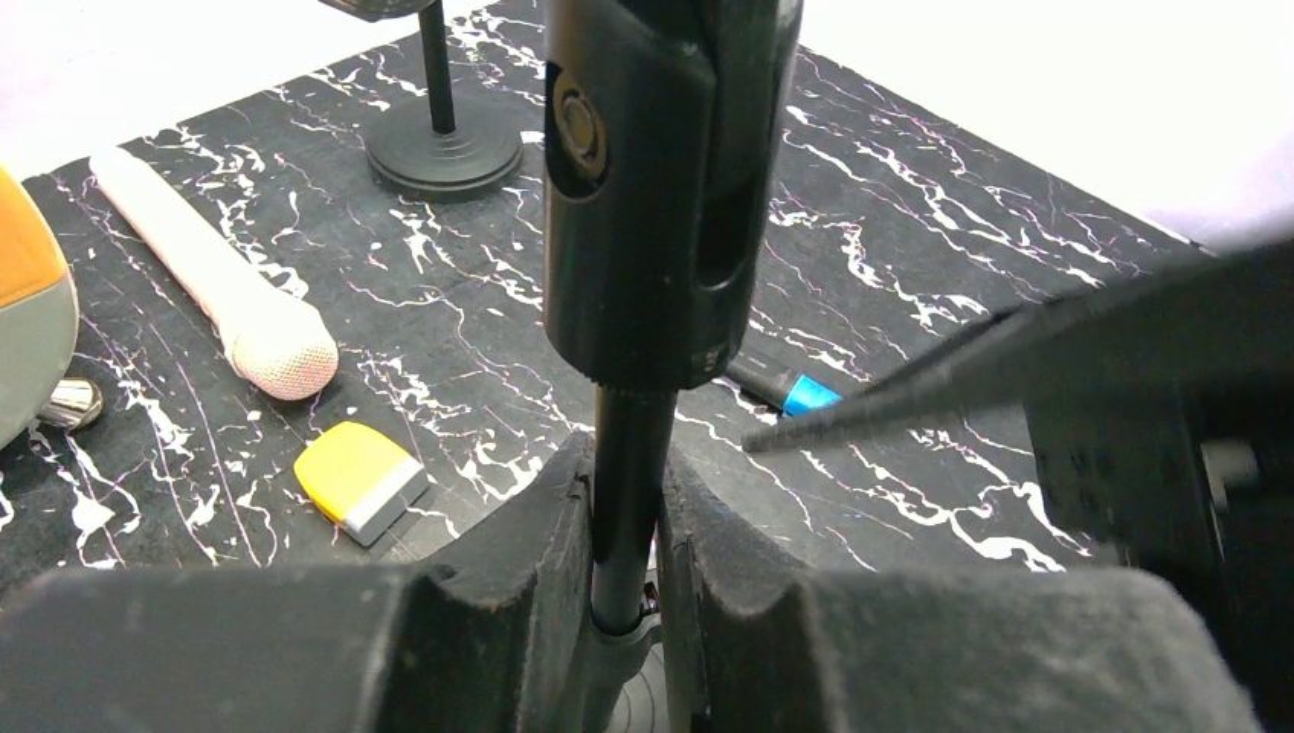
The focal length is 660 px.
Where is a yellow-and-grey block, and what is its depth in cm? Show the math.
Pixel: (362, 480)
Edge pixels: (319, 437), (400, 516)
Size in the image = sqrt((400 - 319)^2 + (516 - 437)^2) = 113 px
Real size: about 5.5 cm
Distance = focal length * real size / size in the image = 660 * 5.5 / 113 = 32.1 cm
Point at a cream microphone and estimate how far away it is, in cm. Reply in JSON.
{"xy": [281, 347], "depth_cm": 32.4}
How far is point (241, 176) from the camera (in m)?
0.45
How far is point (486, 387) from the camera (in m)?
0.37
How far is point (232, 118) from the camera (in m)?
0.48
